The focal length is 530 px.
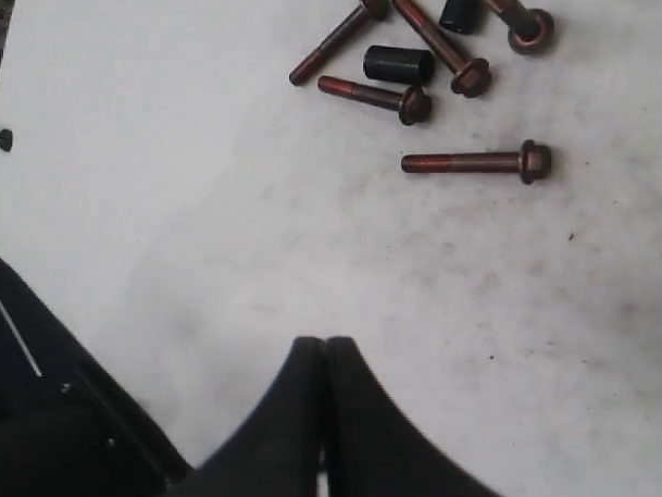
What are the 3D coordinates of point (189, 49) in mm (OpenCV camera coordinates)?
(-103, -145, 382)

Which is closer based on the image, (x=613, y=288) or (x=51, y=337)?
(x=613, y=288)

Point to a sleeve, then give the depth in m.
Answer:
[399,65], 0.269 m

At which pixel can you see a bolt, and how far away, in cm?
[475,162], 25.5 cm

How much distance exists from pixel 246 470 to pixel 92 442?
404 millimetres

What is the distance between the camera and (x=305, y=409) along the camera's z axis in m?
0.086

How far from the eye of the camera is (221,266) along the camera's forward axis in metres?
0.368

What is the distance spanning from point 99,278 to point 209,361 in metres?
0.143

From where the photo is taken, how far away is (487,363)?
264 mm

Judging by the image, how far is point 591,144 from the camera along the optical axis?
0.771ft

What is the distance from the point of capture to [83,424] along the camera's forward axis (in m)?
0.417

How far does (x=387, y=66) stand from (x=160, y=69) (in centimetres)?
20.9

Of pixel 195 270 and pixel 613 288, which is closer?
pixel 613 288

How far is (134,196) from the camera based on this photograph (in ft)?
1.383

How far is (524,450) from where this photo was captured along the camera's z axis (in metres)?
0.256

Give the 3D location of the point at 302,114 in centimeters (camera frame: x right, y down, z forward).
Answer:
(-1.7, -8.3, 32.5)

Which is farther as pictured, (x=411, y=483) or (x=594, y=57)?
(x=594, y=57)

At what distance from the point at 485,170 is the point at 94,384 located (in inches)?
14.19

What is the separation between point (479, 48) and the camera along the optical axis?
0.857ft
